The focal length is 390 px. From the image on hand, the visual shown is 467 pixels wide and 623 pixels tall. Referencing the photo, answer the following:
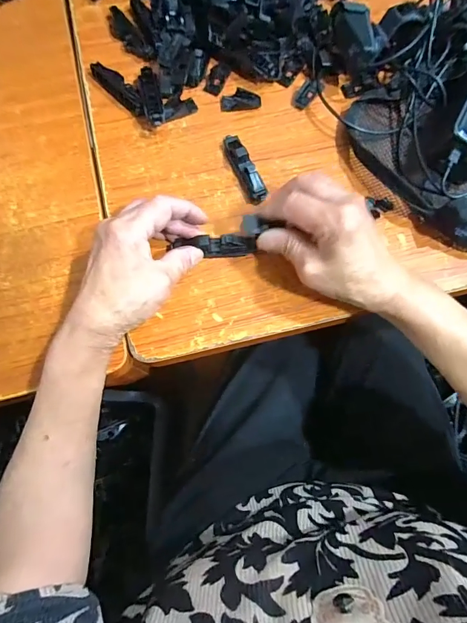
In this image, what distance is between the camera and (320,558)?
0.827 feet

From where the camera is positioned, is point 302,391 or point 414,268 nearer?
point 414,268

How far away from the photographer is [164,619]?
23.1 cm

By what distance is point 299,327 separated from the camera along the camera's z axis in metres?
0.351

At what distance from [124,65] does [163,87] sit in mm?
66

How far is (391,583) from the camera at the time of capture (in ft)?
0.728

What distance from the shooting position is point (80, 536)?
286mm

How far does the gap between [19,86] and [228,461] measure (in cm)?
47.4

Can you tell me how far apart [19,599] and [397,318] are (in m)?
0.329

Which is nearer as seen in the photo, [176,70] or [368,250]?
[368,250]

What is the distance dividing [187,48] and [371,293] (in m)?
0.329

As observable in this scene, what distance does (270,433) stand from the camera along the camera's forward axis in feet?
1.401

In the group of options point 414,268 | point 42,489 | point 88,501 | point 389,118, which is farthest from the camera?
point 389,118

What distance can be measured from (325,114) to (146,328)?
0.297 metres

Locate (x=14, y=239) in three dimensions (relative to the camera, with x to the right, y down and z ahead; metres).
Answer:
(-0.214, -0.070, 0.377)

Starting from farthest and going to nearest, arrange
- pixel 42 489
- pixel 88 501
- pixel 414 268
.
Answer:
1. pixel 414 268
2. pixel 88 501
3. pixel 42 489

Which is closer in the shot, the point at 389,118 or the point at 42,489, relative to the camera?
the point at 42,489

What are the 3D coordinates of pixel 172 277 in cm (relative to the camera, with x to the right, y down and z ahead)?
(-5.0, -2.8, 32.1)

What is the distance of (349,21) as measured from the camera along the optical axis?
0.410 m

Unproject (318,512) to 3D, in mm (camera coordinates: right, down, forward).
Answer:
(71, 168, 324)

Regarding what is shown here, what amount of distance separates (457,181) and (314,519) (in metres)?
0.358

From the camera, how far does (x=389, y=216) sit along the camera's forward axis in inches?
15.20

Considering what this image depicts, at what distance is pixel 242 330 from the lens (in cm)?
34.9
